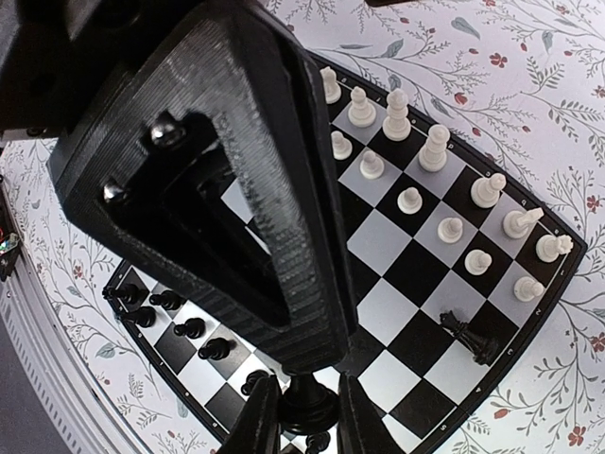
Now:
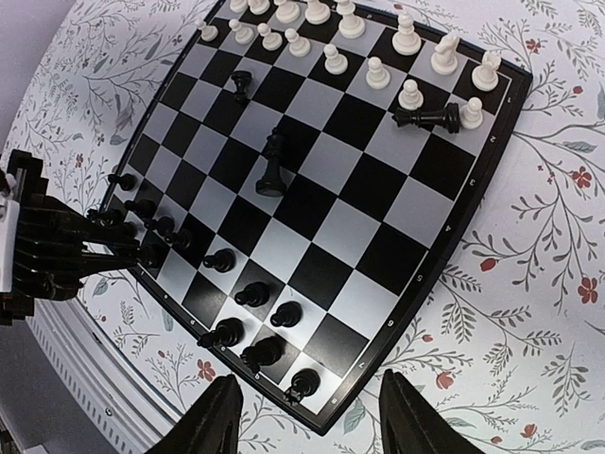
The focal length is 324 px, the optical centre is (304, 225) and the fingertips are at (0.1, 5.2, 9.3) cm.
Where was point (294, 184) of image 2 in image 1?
[346, 327]
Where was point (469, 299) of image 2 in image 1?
[477, 439]
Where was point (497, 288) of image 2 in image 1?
[503, 433]
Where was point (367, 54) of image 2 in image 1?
[442, 196]
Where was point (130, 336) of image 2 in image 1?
[137, 408]
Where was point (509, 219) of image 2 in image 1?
[529, 377]
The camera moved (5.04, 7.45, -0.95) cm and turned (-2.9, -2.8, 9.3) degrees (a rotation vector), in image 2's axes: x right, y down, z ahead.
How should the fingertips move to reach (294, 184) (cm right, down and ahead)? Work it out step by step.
Same point in image 1: (346, 327)
Lens distortion: small
With the camera's turn undone = (346, 327) rotated by (2.9, 2.8, -9.3) degrees = (376, 301)
Parallax in y = 301 - 184 = 117 px
Pixels from centre = 301 - 225 = 76 px
Depth = (focal length * move down - pixels from centre * move ahead) / parallax = (324 * 7.45 - 76 * (-0.95)) / 117 = (2413.8 - (-72.2)) / 117 = 2486 / 117 = 21.2 cm
Right of the camera = (x - centre x) * depth / focal length = (294 - 304) * 21.2 / 324 = -0.7 cm
Down from the camera = (y - centre y) * depth / focal length = (184 - 225) * 21.2 / 324 = -2.7 cm
From the fingertips = (right, down, depth) - fingertips = (-0.7, -2.7, 21.2) - (0.1, 5.2, 9.3) = (-0.8, -7.9, 11.9) cm
Would closing now pinch that exact spot? no
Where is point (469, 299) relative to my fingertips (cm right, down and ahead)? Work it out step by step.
Same point in image 1: (477, 439)
Lens distortion: too large to triangulate
Estimated depth ~ 18.1 cm
Right of the camera ~ 10.3 cm
Down from the camera ~ 4.6 cm
From the fingertips = (right, down, depth) - fingertips = (10.3, 4.6, 18.1) - (0.1, 5.2, 9.3) = (10.2, -0.6, 8.8) cm
Would closing now pinch that exact spot? no
